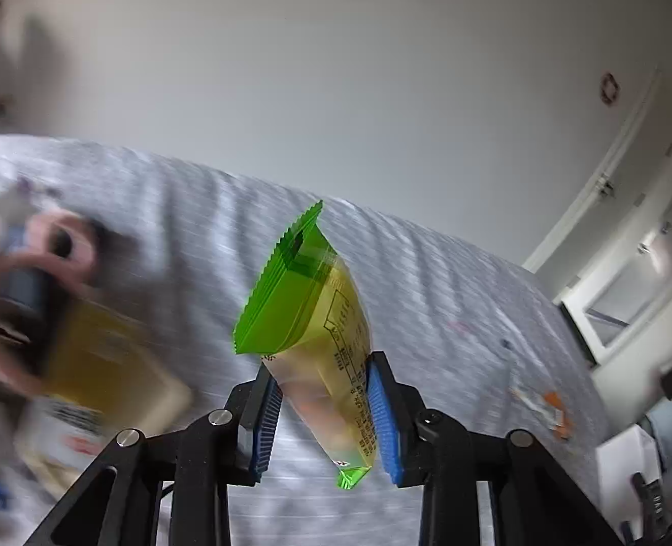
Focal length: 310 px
Input: farther from camera: pixel [154, 465] or the grey patterned cloth at [427, 294]?
Output: the grey patterned cloth at [427, 294]
Input: Which lies at the greater depth: pixel [305, 514] or pixel [165, 238]?
Output: pixel [165, 238]
Input: Say the depth of the yellow packet at [106, 370]. Answer in mm.
Output: 221 mm
Input: Determine whether pixel [207, 23] is positioned farther from the camera than pixel [348, 186].
Output: no
